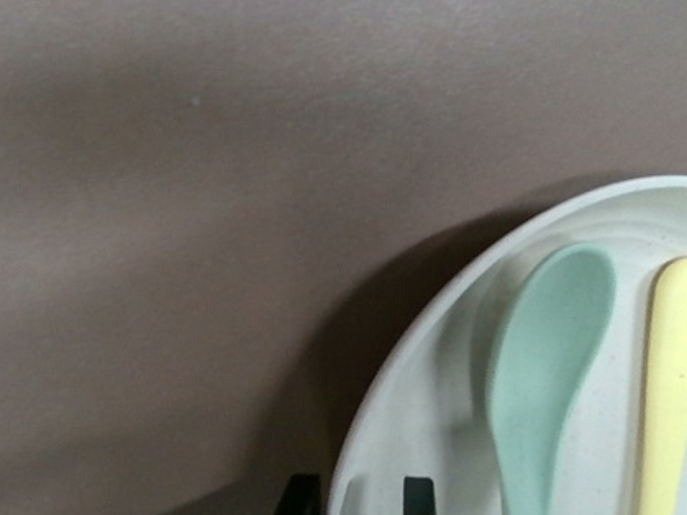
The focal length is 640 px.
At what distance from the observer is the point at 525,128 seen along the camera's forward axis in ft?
0.573

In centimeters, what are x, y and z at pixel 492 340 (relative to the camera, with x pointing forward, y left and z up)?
(16.8, -4.0, -2.2)

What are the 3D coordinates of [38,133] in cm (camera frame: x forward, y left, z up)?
(13.4, 6.1, 2.4)

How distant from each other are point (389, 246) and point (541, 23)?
0.243 ft

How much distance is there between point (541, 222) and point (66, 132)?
105mm

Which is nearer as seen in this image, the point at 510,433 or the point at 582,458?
the point at 510,433

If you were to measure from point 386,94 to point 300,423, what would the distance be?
86mm

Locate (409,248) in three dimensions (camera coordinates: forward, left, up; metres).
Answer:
(0.167, -0.017, 0.002)

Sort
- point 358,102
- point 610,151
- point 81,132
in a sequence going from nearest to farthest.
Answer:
1. point 81,132
2. point 358,102
3. point 610,151

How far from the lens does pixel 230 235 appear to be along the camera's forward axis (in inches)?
5.91

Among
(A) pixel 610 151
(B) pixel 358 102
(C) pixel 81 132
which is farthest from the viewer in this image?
(A) pixel 610 151

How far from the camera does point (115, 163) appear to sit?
0.459 feet

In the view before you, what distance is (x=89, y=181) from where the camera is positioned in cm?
13.8

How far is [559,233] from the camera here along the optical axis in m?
0.170

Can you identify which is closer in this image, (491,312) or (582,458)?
(491,312)

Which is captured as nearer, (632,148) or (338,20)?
(338,20)

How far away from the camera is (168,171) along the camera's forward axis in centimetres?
14.3

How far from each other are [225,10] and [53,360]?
0.084 m

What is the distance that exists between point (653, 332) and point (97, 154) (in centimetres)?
16.6

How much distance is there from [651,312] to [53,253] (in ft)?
0.559

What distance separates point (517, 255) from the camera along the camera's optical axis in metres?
0.165

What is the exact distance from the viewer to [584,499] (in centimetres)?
19.8

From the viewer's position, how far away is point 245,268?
15.2cm
